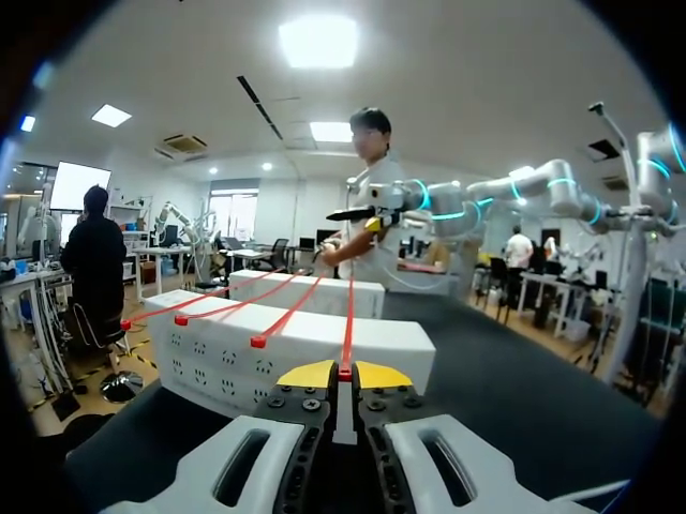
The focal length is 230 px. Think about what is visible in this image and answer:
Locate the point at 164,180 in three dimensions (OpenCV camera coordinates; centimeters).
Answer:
(-393.3, -181.0, 342.6)

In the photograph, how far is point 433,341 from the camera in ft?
1.397

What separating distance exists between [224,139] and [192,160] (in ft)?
3.798

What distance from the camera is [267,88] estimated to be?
5.941ft

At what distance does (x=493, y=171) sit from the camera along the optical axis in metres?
3.493

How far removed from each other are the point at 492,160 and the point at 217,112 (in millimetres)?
4296

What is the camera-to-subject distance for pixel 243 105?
6.833 feet

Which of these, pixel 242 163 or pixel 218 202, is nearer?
pixel 242 163

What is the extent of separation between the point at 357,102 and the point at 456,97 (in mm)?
1142

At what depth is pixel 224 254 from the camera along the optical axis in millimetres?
2274

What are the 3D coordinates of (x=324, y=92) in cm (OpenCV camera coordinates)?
(-26.7, -192.4, 199.2)

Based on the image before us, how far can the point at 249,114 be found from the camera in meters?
2.310

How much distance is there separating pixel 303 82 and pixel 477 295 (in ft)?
12.728

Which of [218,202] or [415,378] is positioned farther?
[218,202]

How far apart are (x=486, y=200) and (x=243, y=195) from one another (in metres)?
5.322

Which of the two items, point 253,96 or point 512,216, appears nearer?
point 253,96

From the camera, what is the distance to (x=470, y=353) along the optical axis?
360 millimetres

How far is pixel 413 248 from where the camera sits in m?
4.633

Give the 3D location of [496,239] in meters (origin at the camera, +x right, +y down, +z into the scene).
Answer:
(3.632, -0.623, 4.682)

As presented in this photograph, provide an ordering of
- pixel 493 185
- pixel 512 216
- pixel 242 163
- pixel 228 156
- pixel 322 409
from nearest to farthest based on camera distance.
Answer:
pixel 322 409 < pixel 493 185 < pixel 228 156 < pixel 242 163 < pixel 512 216

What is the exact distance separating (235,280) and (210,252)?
2.726 metres

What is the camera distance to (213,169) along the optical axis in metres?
4.114

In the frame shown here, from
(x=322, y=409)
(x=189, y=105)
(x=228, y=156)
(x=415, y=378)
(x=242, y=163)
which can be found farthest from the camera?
(x=242, y=163)
